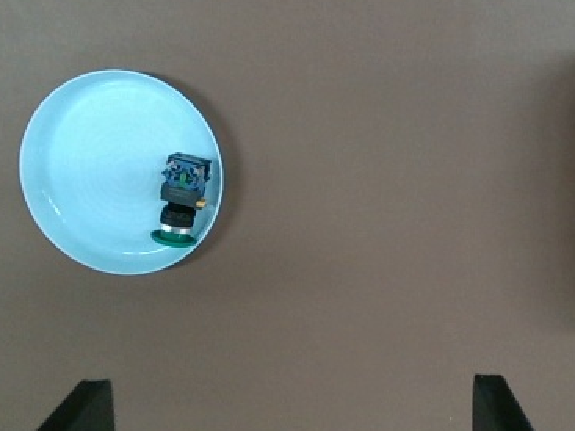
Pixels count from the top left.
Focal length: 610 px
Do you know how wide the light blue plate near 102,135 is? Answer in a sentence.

The real width of the light blue plate near 102,135 is roughly 186 mm.

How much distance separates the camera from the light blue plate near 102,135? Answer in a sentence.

Measured from the camera, the light blue plate near 102,135 is 549 mm away.

